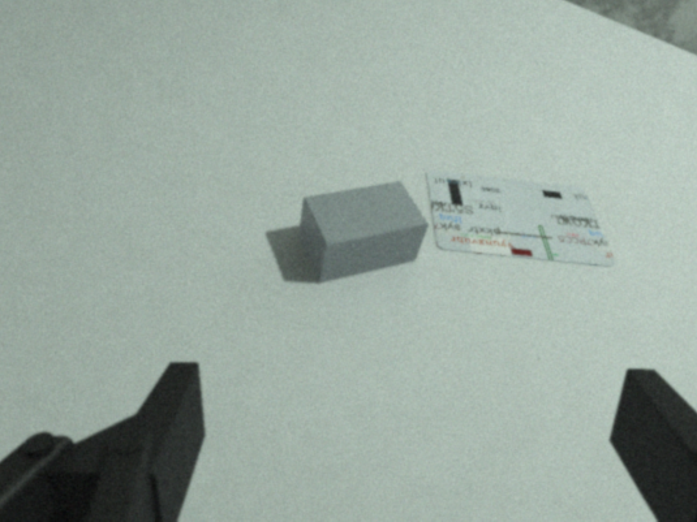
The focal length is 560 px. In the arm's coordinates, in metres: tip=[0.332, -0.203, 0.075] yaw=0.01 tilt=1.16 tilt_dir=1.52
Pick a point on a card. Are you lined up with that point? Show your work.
Card: at (515, 219)
Spot straight below the gripper: (359, 504)
Error right in the image ≈ 0.078 m
Error up in the image ≈ 0.132 m
Image right, in the arm's axes = (cos(yaw), sin(yaw)) = (cos(0.01), sin(0.01)) = (1.000, 0.010)
Image up, in the arm's axes = (-sin(yaw), cos(yaw)) = (-0.010, 1.000)
Move = error right × image right + error up × image up = 0.078 × (1.000, 0.010) + 0.132 × (-0.010, 1.000) = (0.077, 0.133) m
Goal = tip + move = (0.332, -0.203) + (0.077, 0.133) = (0.409, -0.070) m
Distance to move = √(0.077² + 0.133²) = 0.154 m
Lined up (within 0.02 m)? 0.154 ≥ 0.02, so no
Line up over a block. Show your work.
Block: at (361, 229)
Spot straight below the gripper: (359, 504)
Error right in the image ≈ -0.002 m
Error up in the image ≈ 0.092 m
Image right, in the arm's axes = (cos(yaw), sin(yaw)) = (cos(0.01), sin(0.01)) = (1.000, 0.010)
Image up, in the arm's axes = (-sin(yaw), cos(yaw)) = (-0.010, 1.000)
Move = error right × image right + error up × image up = -0.002 × (1.000, 0.010) + 0.092 × (-0.010, 1.000) = (-0.003, 0.092) m
Goal = tip + move = (0.332, -0.203) + (-0.003, 0.092) = (0.329, -0.111) m
Distance to move = √((-0.003)² + 0.092²) = 0.092 m
Already lined up (within 0.02 m)? 0.092 ≥ 0.02, so no
